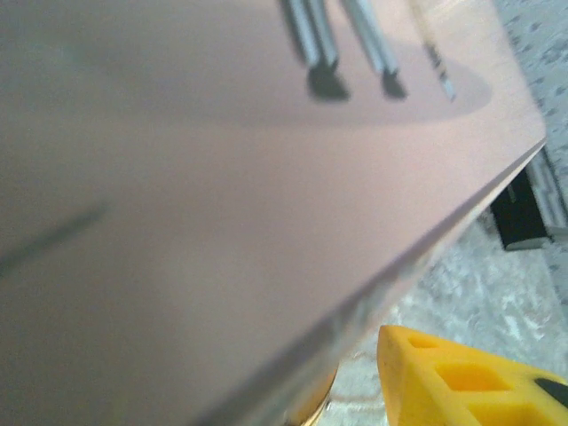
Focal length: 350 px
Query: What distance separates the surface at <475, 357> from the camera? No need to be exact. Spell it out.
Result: three inches
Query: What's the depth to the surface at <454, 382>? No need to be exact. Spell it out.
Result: three inches
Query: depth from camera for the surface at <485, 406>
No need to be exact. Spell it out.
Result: two inches
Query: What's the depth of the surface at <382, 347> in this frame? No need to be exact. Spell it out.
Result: three inches
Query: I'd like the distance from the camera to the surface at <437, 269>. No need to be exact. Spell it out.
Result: nine inches
